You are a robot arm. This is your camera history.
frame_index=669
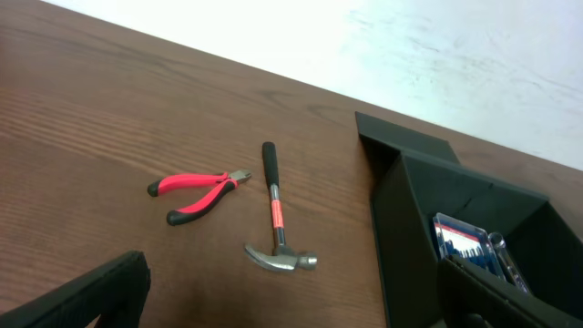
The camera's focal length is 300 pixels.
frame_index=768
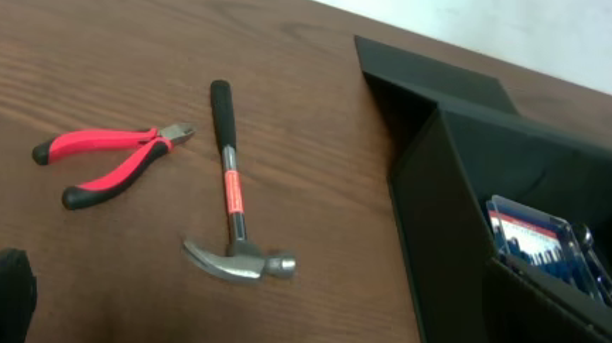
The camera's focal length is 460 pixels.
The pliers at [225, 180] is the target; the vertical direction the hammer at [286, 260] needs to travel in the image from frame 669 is up.
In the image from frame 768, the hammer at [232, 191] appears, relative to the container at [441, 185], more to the left.
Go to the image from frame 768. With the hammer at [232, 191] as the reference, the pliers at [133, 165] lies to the left in the picture.
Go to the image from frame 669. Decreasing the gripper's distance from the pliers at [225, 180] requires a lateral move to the left.
